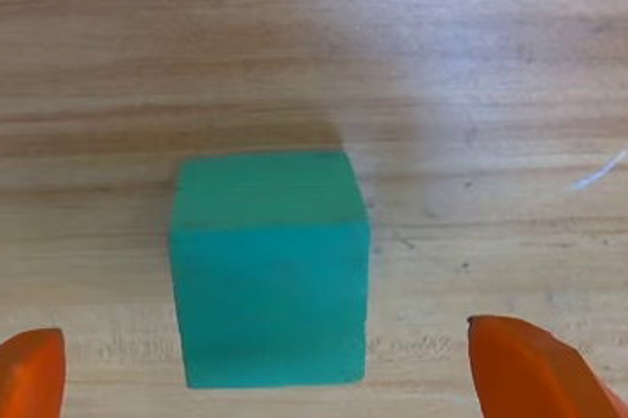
[request] Let me know the depth of the teal-green cube at (269, 227).
[reply] 136 millimeters
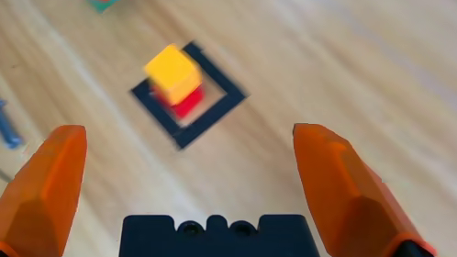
[request] Let me know the depth of the yellow cube at (172, 72).
[reply] 354 millimeters
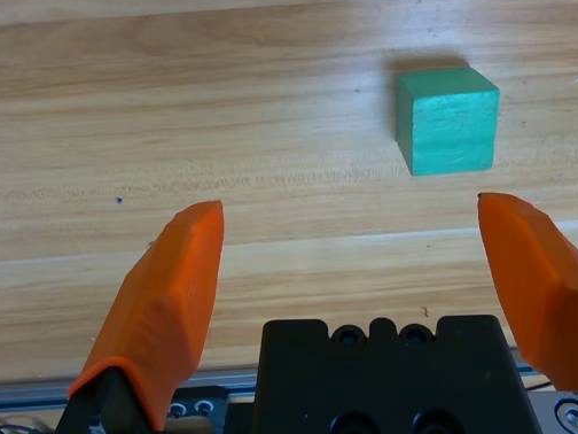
[request] Let me know the depth of the teal-green cube at (446, 106).
[reply] 205 millimeters
